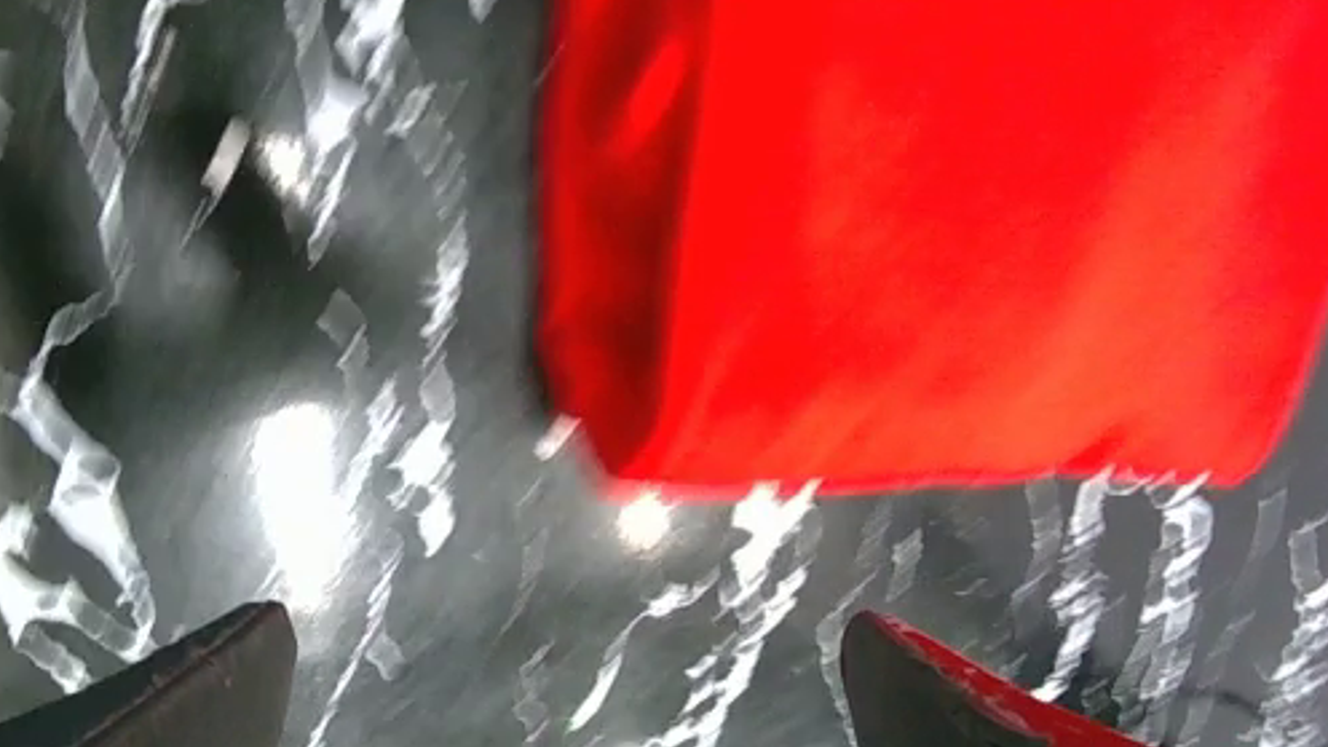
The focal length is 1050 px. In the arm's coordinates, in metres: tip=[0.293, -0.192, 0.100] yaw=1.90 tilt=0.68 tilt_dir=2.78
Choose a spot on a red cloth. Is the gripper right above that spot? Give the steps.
Red cloth: pixel (965, 167)
Where the gripper would land: (382, 463)
Gap right in the image ≈ 0.122 m
Gap up in the image ≈ 0.061 m
Image right, in the arm's axes = (cos(yaw), sin(yaw)) = (cos(1.90), sin(1.90)) = (-0.323, 0.946)
Image up, in the arm's axes = (-sin(yaw), cos(yaw)) = (-0.946, -0.323)
Move = gap right · image right + gap up · image up = 0.122 · (-0.323, 0.946) + 0.061 · (-0.946, -0.323) = (-0.097, 0.096) m
Target = tip + move = (0.293, -0.192) + (-0.097, 0.096) = (0.196, -0.096) m
Distance to move = √((-0.097)² + 0.096²) = 0.136 m
Lined up (within 0.02 m)? 0.136 ≥ 0.02, so no
